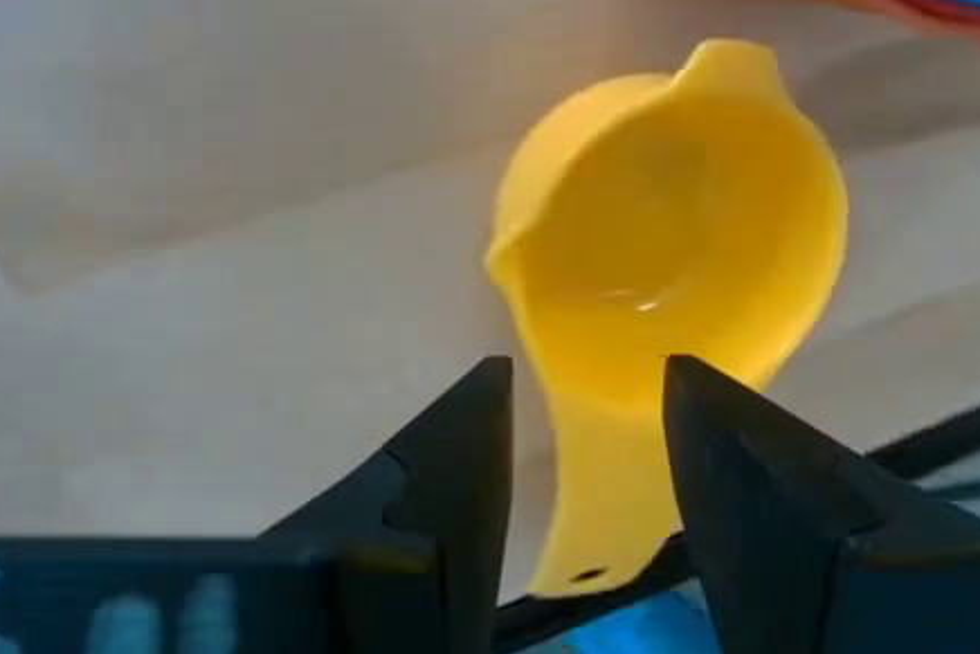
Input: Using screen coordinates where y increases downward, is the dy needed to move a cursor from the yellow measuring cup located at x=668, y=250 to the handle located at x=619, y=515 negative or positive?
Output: positive
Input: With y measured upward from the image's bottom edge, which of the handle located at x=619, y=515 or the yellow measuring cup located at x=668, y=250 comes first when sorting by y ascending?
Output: the handle
